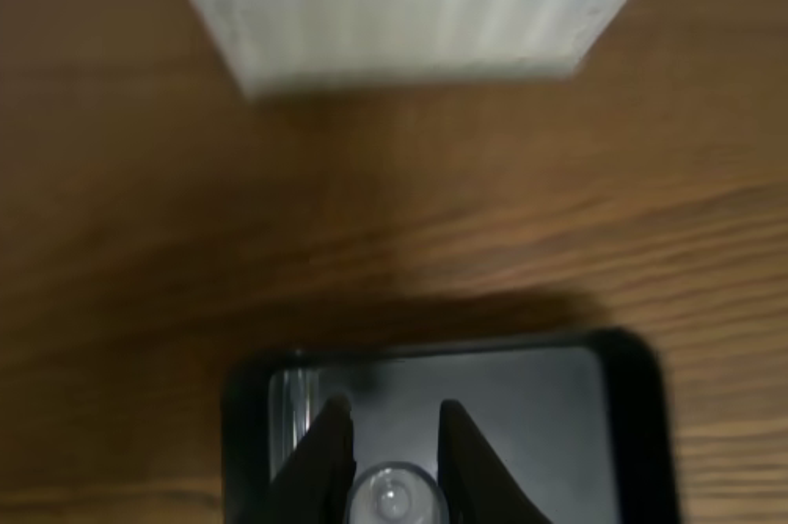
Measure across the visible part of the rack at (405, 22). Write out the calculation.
True span ≈ 18.7 cm
Edges: (207, 29), (605, 29)
Span in the image = 605 - 207 = 398 px
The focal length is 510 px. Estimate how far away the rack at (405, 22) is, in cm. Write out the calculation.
Distance from the camera = focal length · true span / span in the image = 510 · 18.7 / 398 = 24.0 cm
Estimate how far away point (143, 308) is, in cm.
24.9
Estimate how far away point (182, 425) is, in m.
0.240
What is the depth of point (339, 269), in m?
0.258
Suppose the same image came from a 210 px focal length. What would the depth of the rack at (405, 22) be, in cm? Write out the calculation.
Distance from the camera = focal length · true span / span in the image = 210 · 18.7 / 398 = 9.9 cm
